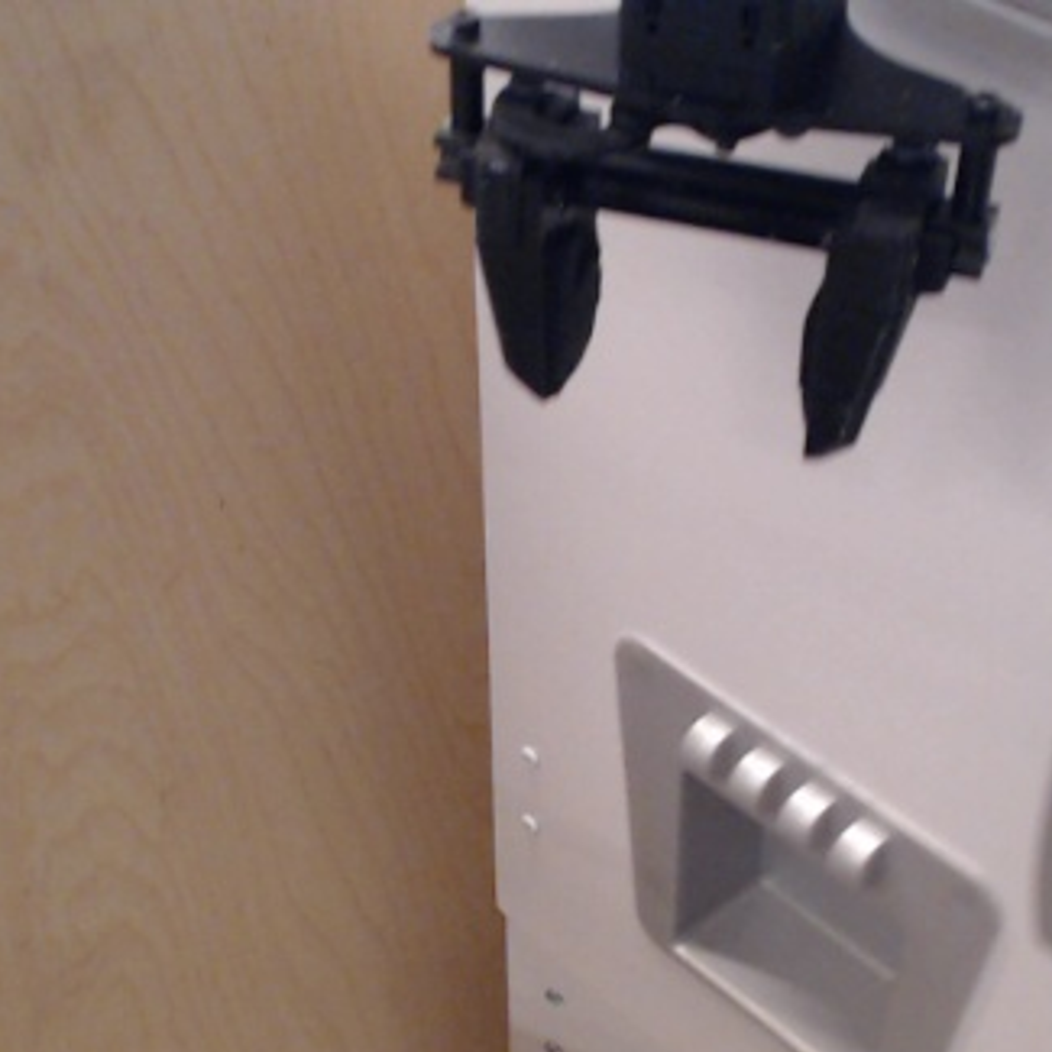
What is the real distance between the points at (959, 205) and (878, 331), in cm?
2.4
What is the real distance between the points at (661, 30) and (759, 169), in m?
0.035
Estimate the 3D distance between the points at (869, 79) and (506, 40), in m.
0.063
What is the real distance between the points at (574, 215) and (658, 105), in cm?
4.2
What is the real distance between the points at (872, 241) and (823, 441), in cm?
4.3
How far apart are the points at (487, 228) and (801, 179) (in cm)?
5.7
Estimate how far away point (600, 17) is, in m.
0.348
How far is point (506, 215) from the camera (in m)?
0.352
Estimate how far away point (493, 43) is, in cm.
34.1
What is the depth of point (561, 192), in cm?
35.1
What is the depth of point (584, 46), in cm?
34.0
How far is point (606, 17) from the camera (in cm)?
34.8
